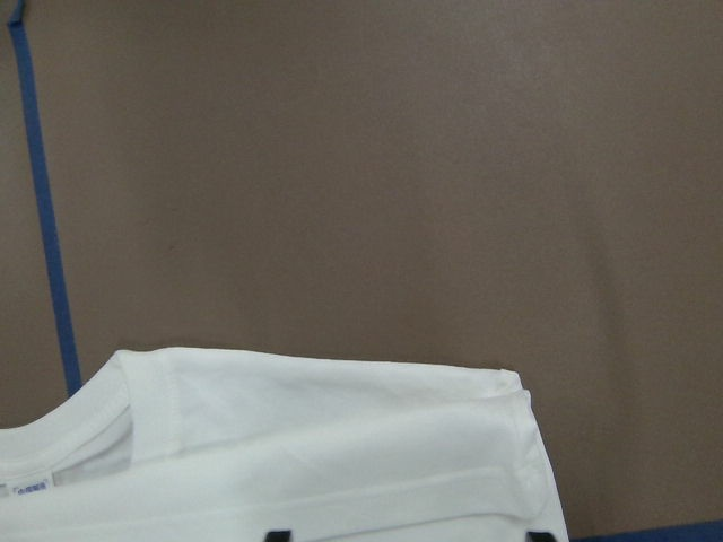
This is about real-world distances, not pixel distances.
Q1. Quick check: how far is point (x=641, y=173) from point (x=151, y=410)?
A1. 27.8 cm

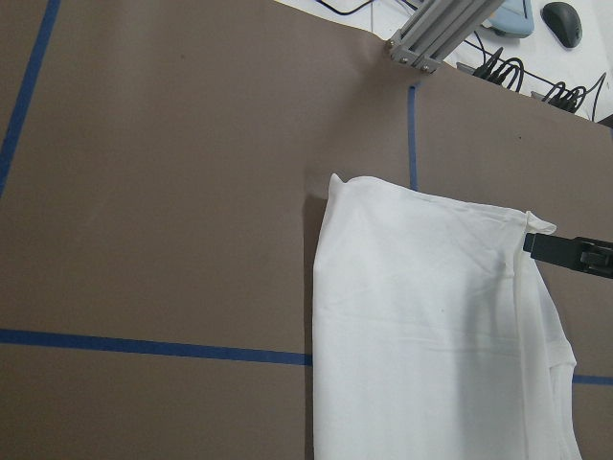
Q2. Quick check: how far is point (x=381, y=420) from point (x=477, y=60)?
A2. 63.6 cm

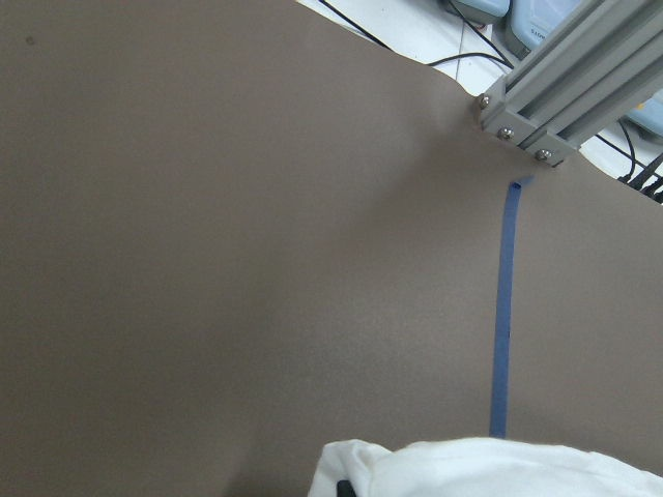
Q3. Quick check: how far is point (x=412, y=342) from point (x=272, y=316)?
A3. 7.2 cm

